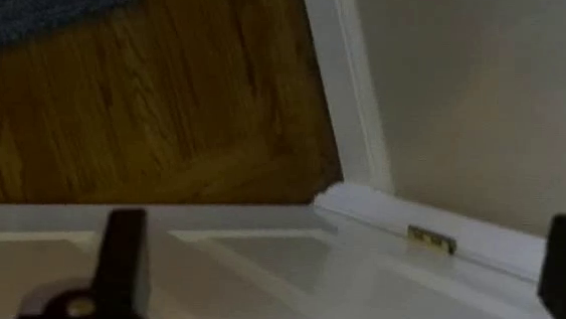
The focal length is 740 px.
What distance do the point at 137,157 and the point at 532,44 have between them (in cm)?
63.4

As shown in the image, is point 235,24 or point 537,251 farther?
point 235,24

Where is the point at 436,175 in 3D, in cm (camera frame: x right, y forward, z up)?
(24.0, 119.1, -2.6)

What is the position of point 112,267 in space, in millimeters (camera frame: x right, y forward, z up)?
(-30, 129, -19)

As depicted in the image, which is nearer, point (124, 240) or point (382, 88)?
point (124, 240)

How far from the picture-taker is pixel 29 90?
1130 mm

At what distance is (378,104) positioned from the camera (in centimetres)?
125.2

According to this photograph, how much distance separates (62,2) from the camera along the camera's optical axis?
110.8 centimetres

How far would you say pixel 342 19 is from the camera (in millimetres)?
1243

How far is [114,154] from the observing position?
120.6 cm

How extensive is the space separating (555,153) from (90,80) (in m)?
0.69

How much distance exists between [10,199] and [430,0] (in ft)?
2.30

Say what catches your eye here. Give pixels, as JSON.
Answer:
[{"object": "brass hinge", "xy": [431, 238]}]

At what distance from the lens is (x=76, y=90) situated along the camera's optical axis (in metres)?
1.17

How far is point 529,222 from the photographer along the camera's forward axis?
105.3 cm

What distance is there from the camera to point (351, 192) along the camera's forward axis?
4.449 ft

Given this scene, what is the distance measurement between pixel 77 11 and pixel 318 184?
545 millimetres
